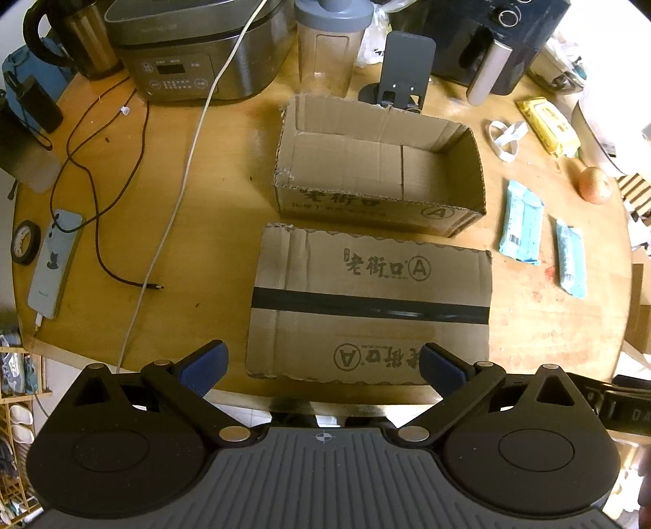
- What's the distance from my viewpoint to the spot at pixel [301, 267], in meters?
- 0.256 m.
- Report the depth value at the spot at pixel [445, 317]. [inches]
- It's about 10.2 in away.
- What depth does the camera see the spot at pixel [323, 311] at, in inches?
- I'd say 9.9 in.
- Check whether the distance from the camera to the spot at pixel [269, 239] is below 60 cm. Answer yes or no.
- yes
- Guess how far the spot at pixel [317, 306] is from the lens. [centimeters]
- Approximately 25.0 cm.
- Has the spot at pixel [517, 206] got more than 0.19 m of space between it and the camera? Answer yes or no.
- yes
